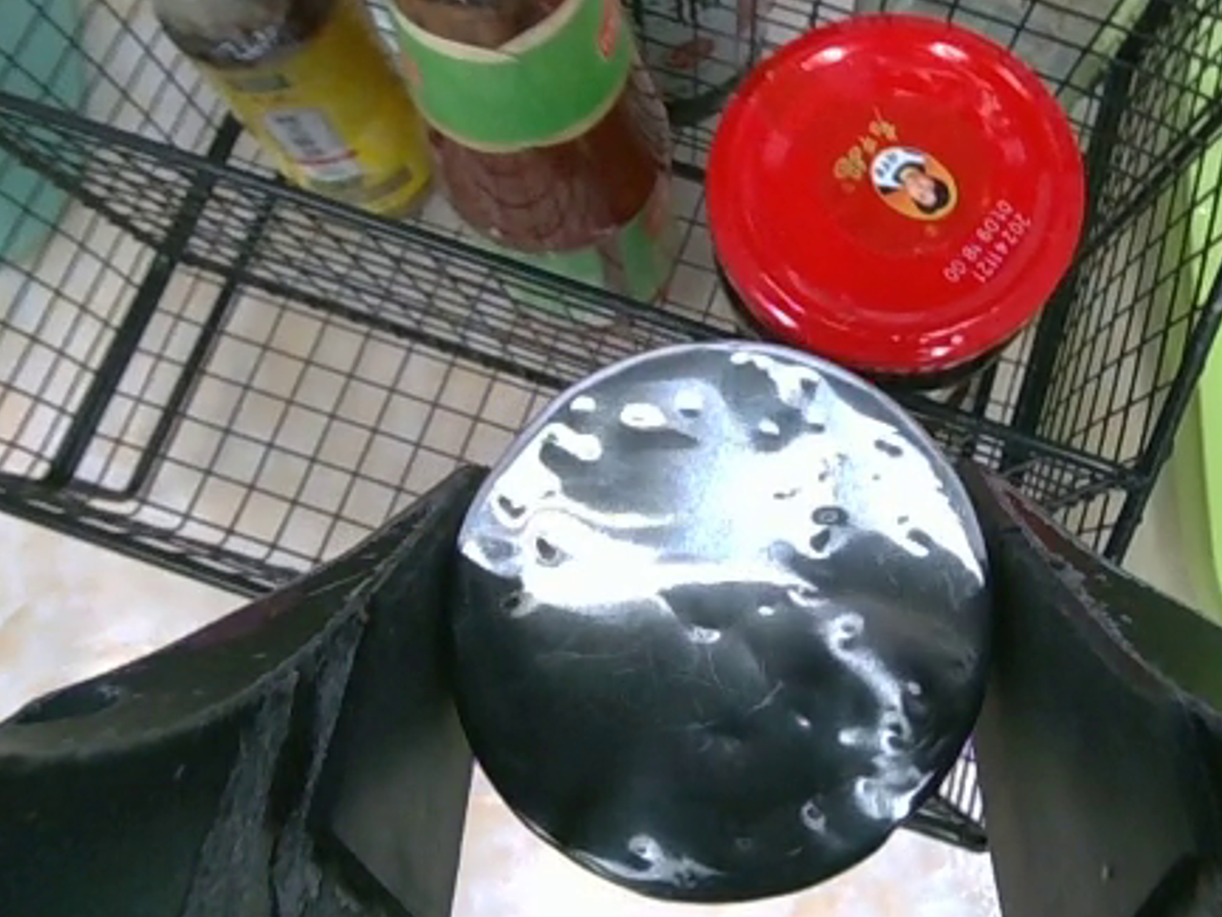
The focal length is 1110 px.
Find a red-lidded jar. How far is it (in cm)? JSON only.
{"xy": [896, 193], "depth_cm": 19.1}
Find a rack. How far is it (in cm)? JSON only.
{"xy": [201, 368], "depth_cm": 35.1}
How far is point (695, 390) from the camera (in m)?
0.115
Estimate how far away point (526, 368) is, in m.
0.349
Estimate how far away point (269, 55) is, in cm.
22.8
